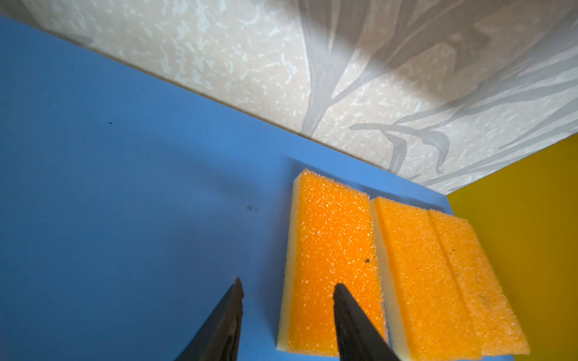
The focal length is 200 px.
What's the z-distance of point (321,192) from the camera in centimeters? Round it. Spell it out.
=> Seventeen centimetres
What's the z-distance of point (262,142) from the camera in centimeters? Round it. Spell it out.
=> Nineteen centimetres
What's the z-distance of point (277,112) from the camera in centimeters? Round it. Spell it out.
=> Thirty centimetres
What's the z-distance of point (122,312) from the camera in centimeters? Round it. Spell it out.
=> Ten centimetres
